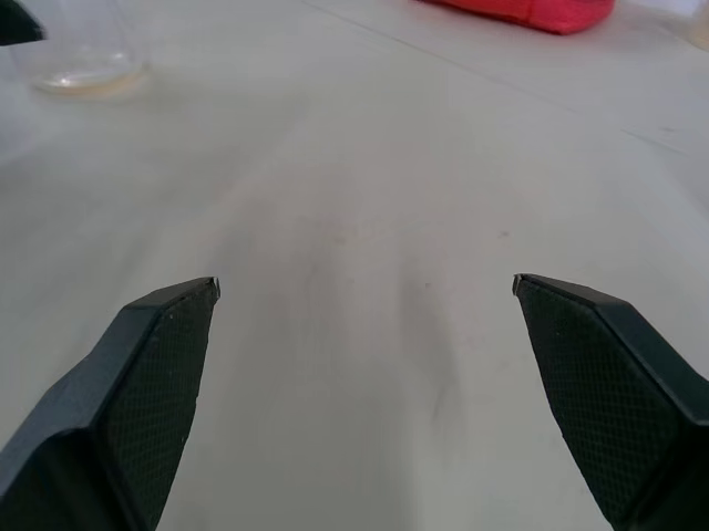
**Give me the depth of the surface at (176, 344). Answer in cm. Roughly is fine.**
8 centimeters

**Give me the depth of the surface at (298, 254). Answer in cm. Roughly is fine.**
21 centimeters

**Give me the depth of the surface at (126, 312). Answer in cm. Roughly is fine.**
7 centimeters

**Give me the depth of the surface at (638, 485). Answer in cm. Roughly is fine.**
6 centimeters

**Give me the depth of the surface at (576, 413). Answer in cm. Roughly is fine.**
8 centimeters

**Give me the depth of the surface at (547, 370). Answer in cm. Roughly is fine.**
9 centimeters

